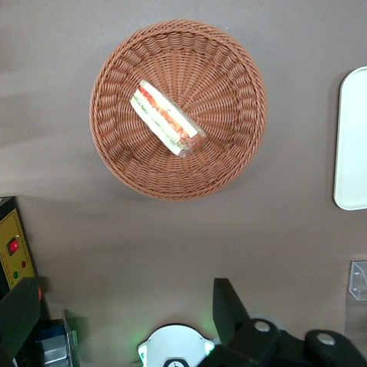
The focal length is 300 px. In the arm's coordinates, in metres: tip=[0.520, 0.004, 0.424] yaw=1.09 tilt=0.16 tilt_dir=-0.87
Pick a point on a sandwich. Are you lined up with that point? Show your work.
Sandwich: at (167, 119)
Spot straight below the gripper: (155, 146)
Error right in the image ≈ 0.021 m
Error up in the image ≈ 0.057 m
Image right, in the arm's axes = (cos(yaw), sin(yaw)) = (cos(1.09), sin(1.09)) = (0.462, 0.887)
Image up, in the arm's axes = (-sin(yaw), cos(yaw)) = (-0.887, 0.462)
Move = error right × image right + error up × image up = 0.021 × (0.462, 0.887) + 0.057 × (-0.887, 0.462) = (-0.041, 0.045) m
Goal = tip + move = (0.520, 0.004) + (-0.041, 0.045) = (0.479, 0.049) m
Distance to move = √((-0.041)² + 0.045²) = 0.061 m
Lined up (within 0.02 m)? 0.061 ≥ 0.02, so no
